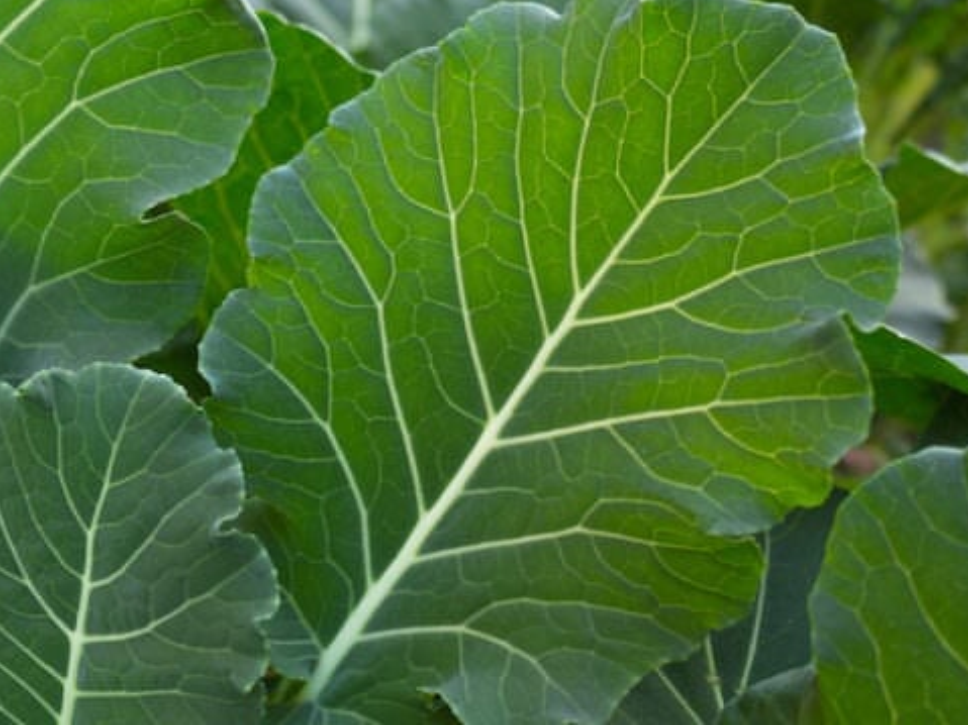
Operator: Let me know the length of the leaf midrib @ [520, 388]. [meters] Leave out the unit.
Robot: 0.251
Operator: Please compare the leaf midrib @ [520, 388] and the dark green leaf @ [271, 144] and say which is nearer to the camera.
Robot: leaf midrib
